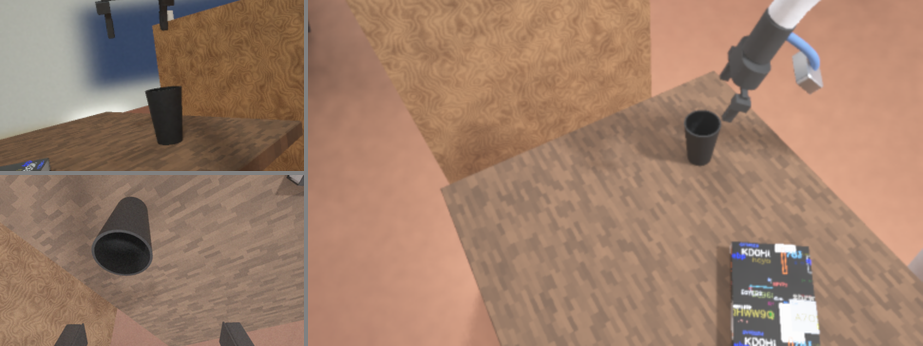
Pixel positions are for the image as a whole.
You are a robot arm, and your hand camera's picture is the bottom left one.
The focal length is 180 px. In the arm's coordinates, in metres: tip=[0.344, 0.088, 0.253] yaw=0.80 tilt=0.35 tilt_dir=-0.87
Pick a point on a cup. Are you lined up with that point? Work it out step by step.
Cup: at (124, 246)
Going straight down, the gripper lands at: (156, 193)
Offset right in the picture: about -0.045 m
Offset up in the picture: about -0.054 m
Picture right, in the arm's axes = (cos(yaw), sin(yaw)) = (cos(0.80), sin(0.80)) = (0.697, 0.717)
Picture up, in the arm's axes = (-sin(yaw), cos(yaw)) = (-0.717, 0.697)
Move = offset right * picture right + offset up * picture up = -0.045 * (0.697, 0.717) + (-0.054) * (-0.717, 0.697) = (0.007, -0.070) m
Goal = tip + move = (0.344, 0.088) + (0.007, -0.070) = (0.351, 0.018) m
Distance to move = sqrt(0.007^2 + (-0.070)^2) = 0.070 m
Lined up (within 0.02 m)? 0.070 >= 0.02, so no
